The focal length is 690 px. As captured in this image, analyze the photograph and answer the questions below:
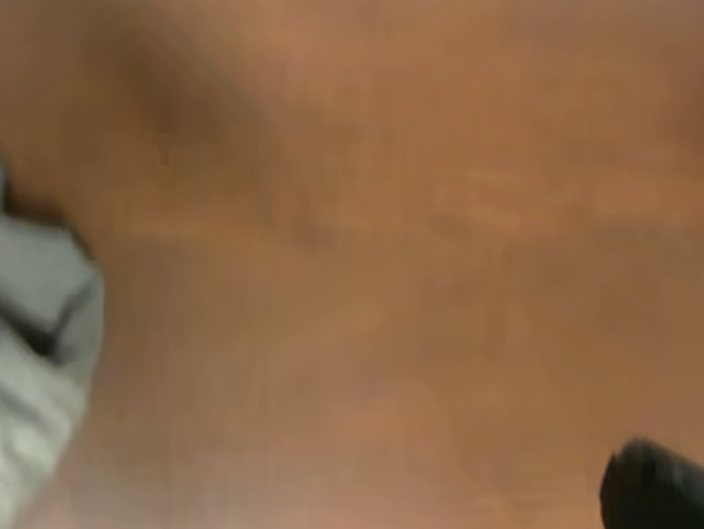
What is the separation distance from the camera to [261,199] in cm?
37.4

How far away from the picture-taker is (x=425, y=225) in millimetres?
403

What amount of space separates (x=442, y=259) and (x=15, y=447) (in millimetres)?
244

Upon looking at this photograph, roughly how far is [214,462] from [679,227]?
1.071 ft

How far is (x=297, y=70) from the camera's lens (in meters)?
0.398

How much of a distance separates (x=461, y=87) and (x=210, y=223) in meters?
0.182

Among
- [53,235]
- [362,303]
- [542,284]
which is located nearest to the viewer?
[53,235]

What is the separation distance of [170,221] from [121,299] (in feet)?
0.158

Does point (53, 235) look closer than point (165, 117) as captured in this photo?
Yes

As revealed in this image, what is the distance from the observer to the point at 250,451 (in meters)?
0.344

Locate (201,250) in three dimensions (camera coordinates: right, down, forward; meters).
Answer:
(-0.080, -0.007, 0.357)

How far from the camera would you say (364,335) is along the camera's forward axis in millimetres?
377

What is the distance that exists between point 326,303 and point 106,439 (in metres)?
0.131

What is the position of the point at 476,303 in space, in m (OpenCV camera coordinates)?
(0.070, 0.022, 0.403)

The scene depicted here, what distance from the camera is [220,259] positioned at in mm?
360

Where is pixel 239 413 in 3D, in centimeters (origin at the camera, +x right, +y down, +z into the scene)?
(-5.8, 7.5, 34.7)

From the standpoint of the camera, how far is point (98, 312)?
0.982 ft

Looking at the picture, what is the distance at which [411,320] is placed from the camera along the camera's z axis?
0.388 meters

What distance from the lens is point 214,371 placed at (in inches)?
13.66

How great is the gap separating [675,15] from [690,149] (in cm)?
10.2

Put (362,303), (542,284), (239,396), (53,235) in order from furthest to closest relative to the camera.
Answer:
(542,284)
(362,303)
(239,396)
(53,235)

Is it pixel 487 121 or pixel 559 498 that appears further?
pixel 487 121

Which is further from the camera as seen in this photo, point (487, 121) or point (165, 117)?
point (487, 121)
